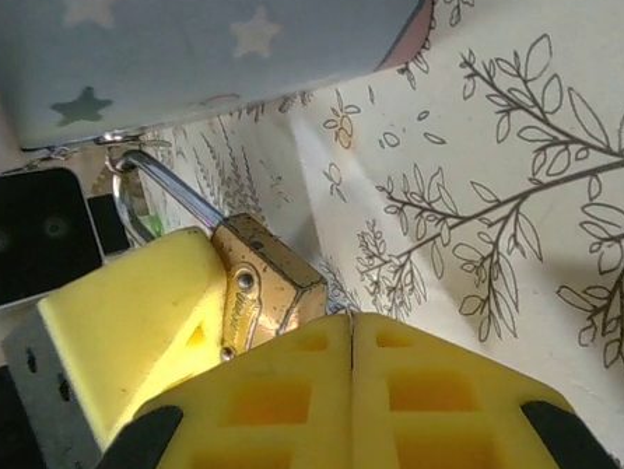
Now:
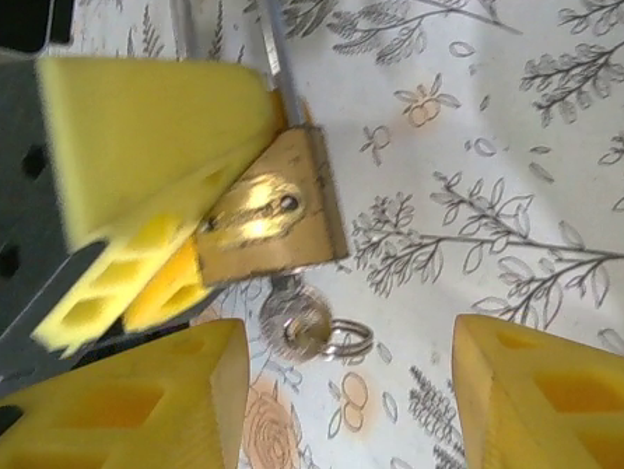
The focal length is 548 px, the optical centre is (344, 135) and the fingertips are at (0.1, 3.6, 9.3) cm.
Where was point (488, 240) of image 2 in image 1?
[436, 234]
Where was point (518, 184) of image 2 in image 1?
[426, 162]
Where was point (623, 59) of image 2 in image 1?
out of view
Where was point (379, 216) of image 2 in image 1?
[367, 253]
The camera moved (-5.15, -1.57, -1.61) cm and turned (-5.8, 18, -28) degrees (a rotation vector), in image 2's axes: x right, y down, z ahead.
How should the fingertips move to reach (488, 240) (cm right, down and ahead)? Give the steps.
In image 1: (436, 234)
Lens distortion: small
Without the rotation = (436, 234) rotated by (5.8, -18, 28) degrees = (225, 170)
Parallax in x = 225 − 488 = -263 px
Pixels from centre = 225 − 344 = -119 px
Depth = (focal length × move right − pixels from centre × move ahead) / parallax = (548 × (-5.15) − (-119) × (-1.61)) / (-263) = (-2822.2 − 191.59) / (-263) = -3013.79 / (-263) = 11.5 cm
Right of the camera = (x − centre x) × depth / focal length = (488 − 344) × 11.5 / 548 = 3.0 cm
Down from the camera = (y − centre y) × depth / focal length = (240 − 135) × 11.5 / 548 = 2.2 cm
From the fingertips = (right, down, depth) − fingertips = (3.0, 2.2, 11.5) − (0.1, 3.6, 9.3) = (2.9, -1.4, 2.2) cm
Would closing now pinch that exact spot? no
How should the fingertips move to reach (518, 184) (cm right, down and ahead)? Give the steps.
In image 1: (426, 162)
Lens distortion: small
Without the rotation = (426, 162) rotated by (5.8, -18, 28) degrees = (250, 102)
Parallax in x = 250 − 518 = -268 px
Pixels from centre = 250 − 344 = -94 px
Depth = (focal length × move right − pixels from centre × move ahead) / parallax = (548 × (-5.15) − (-94) × (-1.61)) / (-268) = (-2822.2 − 151.34) / (-268) = -2973.54 / (-268) = 11.1 cm
Right of the camera = (x − centre x) × depth / focal length = (518 − 344) × 11.1 / 548 = 3.5 cm
Down from the camera = (y − centre y) × depth / focal length = (184 − 135) × 11.1 / 548 = 1.0 cm
From the fingertips = (right, down, depth) − fingertips = (3.5, 1.0, 11.1) − (0.1, 3.6, 9.3) = (3.4, -2.6, 1.8) cm
Would closing now pinch that exact spot? no
